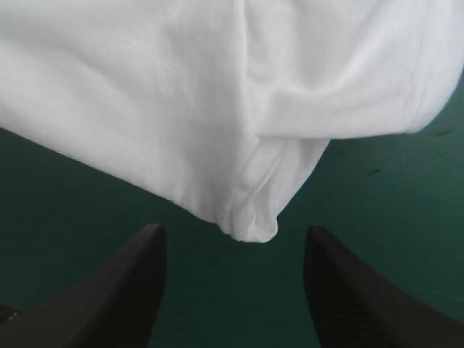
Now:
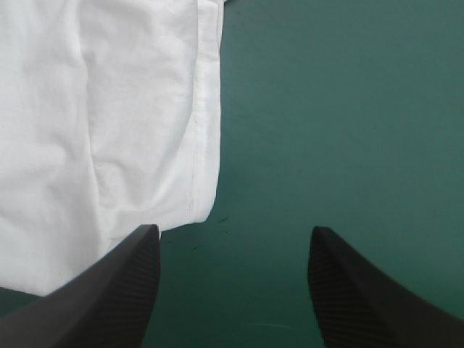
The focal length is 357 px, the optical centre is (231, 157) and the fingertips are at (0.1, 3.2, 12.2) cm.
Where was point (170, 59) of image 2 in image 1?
out of view
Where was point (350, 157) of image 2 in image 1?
out of view
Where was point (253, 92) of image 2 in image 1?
out of view
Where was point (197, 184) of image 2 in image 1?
[428, 60]
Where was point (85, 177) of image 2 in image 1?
[226, 19]
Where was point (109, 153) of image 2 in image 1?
out of view
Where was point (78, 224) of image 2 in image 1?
[208, 102]
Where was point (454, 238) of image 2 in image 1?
out of view
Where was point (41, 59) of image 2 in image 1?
out of view
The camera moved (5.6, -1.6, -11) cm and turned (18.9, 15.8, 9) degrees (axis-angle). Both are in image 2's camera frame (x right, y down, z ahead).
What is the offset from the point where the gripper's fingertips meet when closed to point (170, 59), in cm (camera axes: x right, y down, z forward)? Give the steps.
In image 1: out of view, so can't triangulate
Depth by eye ≈ 26.0 cm
Right of the camera = (x − centre x) × depth / focal length = (170 − 231) × 26.0 / 357 = -4.4 cm
Down from the camera = (y − centre y) × depth / focal length = (59 − 157) × 26.0 / 357 = -7.1 cm
From the fingertips = (right, down, depth) − fingertips = (-4.4, -7.1, 26.0) − (0.1, 3.2, 12.2) = (-4.5, -10.3, 13.8) cm
Between the fingers? no
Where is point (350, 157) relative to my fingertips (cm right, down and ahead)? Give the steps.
In image 1: out of view, so can't triangulate
Depth by eye ≈ 28.6 cm
Right of the camera = (x − centre x) × depth / focal length = (350 − 231) × 28.6 / 357 = 9.5 cm
Down from the camera = (y − centre y) × depth / focal length = (157 − 157) × 28.6 / 357 = 0.0 cm
From the fingertips = (right, down, depth) − fingertips = (9.5, 0.0, 28.6) − (0.1, 3.2, 12.2) = (9.4, -3.2, 16.4) cm
Between the fingers? no
